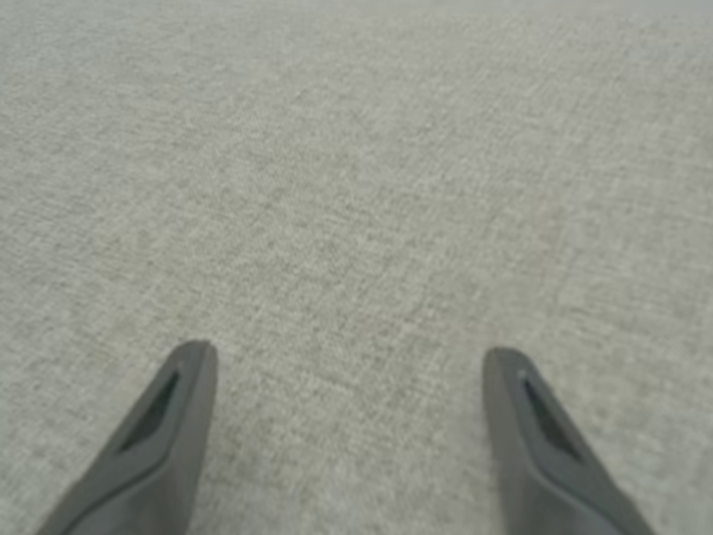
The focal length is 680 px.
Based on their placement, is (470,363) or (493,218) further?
(493,218)

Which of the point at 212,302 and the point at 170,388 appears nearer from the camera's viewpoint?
the point at 170,388

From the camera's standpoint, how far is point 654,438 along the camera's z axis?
0.10 metres

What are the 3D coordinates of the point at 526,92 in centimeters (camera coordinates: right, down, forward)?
(4.5, -4.6, 18.3)

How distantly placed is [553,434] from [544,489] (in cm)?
1.1

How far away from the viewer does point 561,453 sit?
8.3 cm

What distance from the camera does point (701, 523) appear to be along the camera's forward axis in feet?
0.28

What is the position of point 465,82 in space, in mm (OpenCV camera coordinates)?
(30, -50, 190)

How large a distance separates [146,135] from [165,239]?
4.9 cm

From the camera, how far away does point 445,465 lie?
9.7 cm

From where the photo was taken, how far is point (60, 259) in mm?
144

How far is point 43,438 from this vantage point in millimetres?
107

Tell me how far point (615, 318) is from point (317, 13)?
0.17 metres

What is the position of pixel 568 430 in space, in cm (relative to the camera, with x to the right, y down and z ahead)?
(2.8, 2.1, 8.7)

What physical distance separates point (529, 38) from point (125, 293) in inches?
5.83

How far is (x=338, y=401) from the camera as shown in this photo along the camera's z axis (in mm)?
108

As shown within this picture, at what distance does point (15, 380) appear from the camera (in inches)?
4.65

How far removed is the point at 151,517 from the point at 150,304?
0.06 metres

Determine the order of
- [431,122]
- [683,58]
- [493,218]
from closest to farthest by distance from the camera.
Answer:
[493,218], [431,122], [683,58]

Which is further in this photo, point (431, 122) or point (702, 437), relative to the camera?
point (431, 122)

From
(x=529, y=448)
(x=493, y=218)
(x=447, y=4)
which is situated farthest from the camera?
(x=447, y=4)

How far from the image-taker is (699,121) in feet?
0.54

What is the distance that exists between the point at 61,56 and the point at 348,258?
6.16 inches
